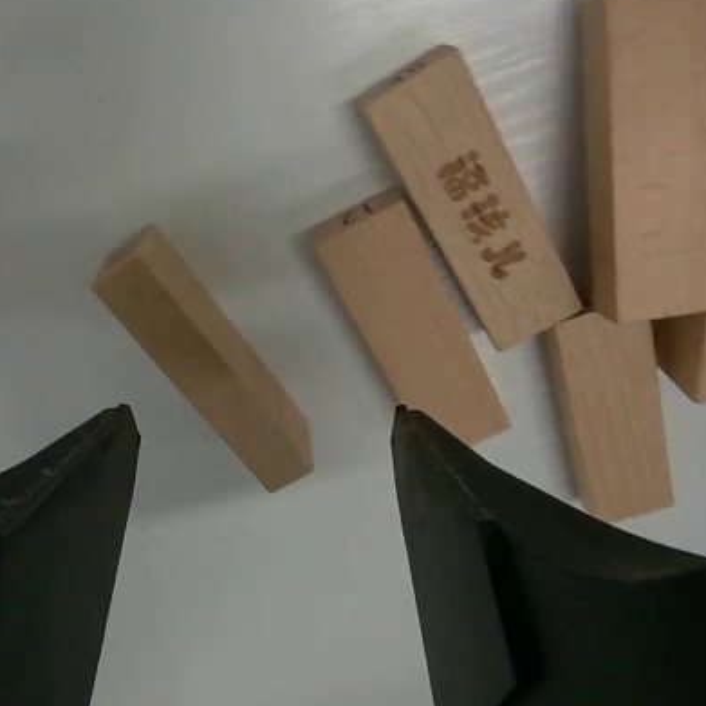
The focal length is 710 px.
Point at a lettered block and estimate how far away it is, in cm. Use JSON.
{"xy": [436, 127], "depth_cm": 16.1}
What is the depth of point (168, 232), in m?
0.18
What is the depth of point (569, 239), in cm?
18.8
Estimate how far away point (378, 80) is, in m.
0.17
